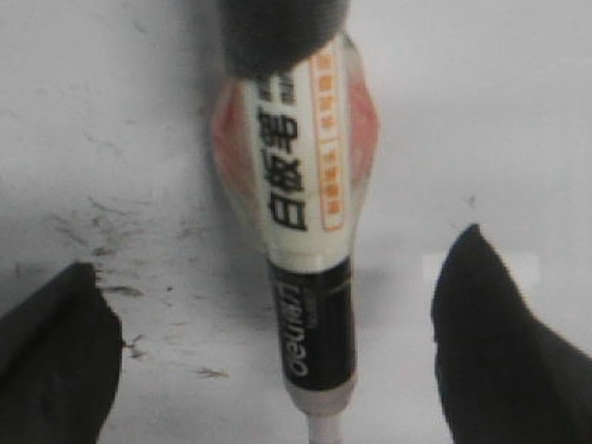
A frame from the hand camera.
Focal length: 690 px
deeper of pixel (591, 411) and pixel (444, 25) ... Pixel (444, 25)
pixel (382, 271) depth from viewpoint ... 15 cm
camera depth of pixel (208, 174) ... 13 cm
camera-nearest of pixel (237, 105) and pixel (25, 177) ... Pixel (237, 105)
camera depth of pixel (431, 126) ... 13 cm
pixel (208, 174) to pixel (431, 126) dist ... 4 cm
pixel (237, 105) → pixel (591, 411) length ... 6 cm
